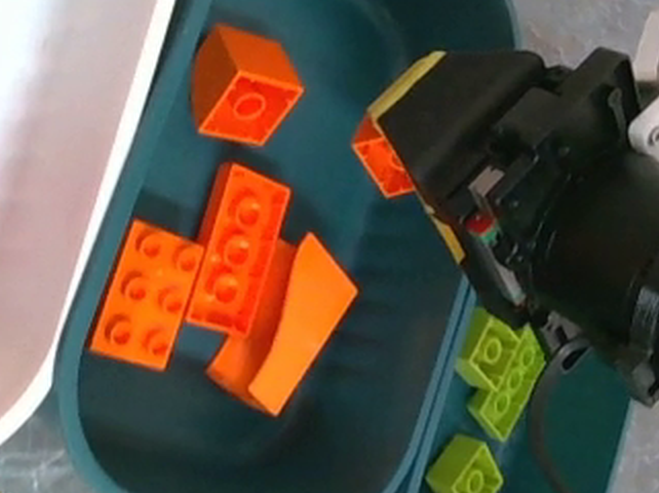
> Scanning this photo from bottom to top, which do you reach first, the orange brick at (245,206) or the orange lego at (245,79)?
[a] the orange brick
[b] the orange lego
[a]
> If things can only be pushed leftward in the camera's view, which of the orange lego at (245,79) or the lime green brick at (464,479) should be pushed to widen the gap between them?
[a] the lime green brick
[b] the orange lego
[b]
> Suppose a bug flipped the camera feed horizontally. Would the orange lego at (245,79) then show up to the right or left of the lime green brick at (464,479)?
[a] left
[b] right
[b]
